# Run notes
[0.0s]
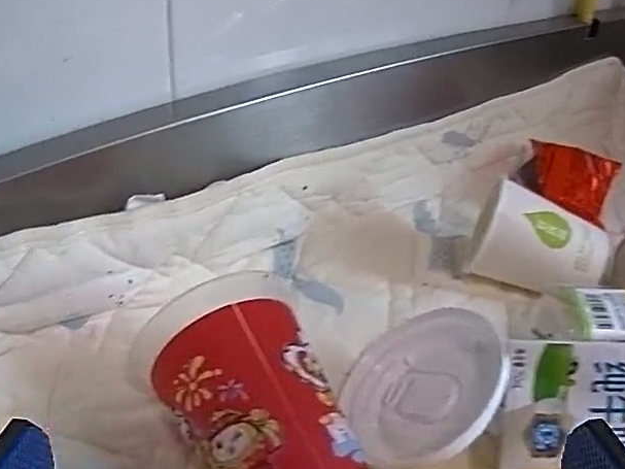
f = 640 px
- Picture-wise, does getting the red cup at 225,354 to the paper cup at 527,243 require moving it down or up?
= up
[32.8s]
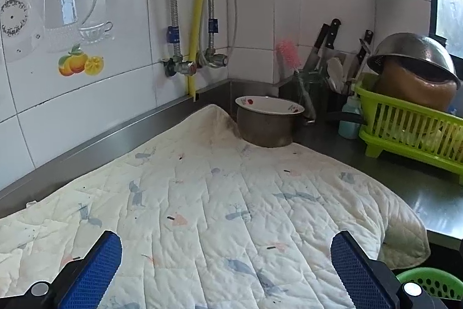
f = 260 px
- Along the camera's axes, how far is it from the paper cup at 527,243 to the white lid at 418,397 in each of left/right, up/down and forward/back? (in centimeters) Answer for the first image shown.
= left: 7.8, down: 8.0 and back: 5.7
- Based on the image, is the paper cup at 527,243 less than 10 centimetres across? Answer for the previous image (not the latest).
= yes
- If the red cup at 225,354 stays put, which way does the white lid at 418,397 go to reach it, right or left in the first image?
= left
